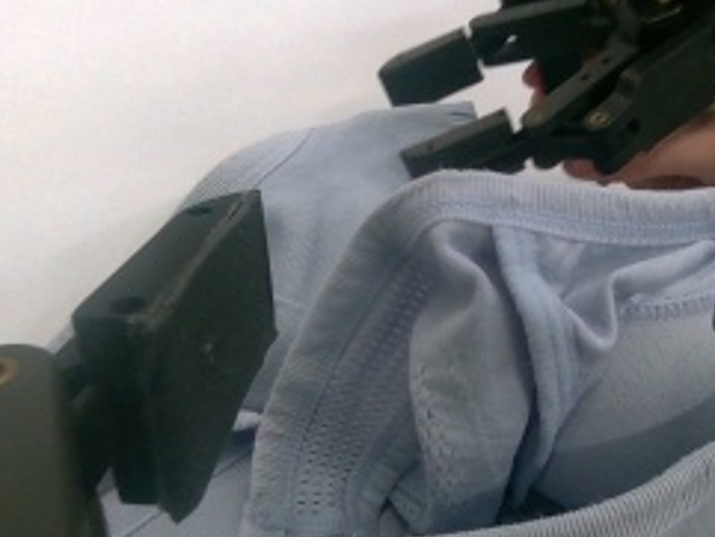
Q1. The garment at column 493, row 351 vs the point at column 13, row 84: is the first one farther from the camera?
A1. No

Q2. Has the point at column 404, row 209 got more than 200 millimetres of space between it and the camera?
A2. No

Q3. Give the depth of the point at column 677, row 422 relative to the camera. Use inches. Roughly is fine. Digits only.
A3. 7

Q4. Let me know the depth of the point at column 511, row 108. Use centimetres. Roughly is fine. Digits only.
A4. 40

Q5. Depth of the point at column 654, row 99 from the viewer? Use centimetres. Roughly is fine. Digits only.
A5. 20

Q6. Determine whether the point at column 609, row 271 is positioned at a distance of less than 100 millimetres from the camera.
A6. No

